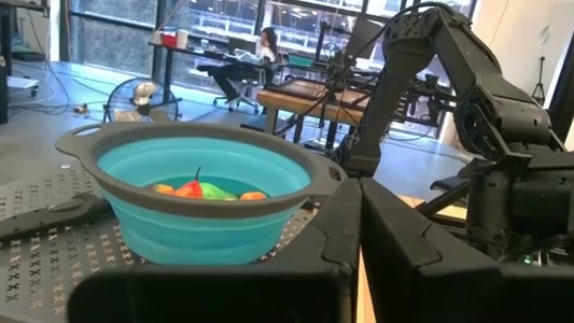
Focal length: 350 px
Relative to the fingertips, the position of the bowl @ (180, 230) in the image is lower.
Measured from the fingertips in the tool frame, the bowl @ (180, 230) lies 4.6 inches left, 3.7 inches down and 4.4 inches forward.
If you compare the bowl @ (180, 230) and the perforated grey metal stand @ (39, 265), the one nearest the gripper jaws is the bowl.
